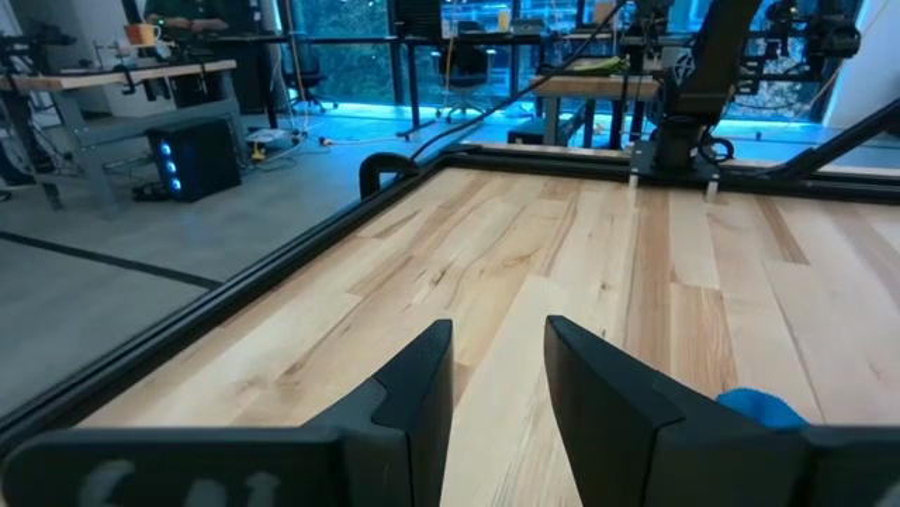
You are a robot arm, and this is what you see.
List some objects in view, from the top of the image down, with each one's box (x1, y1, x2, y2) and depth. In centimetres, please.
- orange mug: [124, 24, 162, 45]; 272.0 cm
- black office chair: [281, 34, 339, 113]; 483.3 cm
- black office chair: [432, 44, 495, 123]; 443.0 cm
- wooden workbench: [0, 59, 236, 92]; 234.6 cm
- wooden workbench: [534, 76, 660, 100]; 179.7 cm
- black computer tower: [146, 118, 240, 203]; 289.8 cm
- wooden workbench: [83, 169, 900, 507]; 40.2 cm

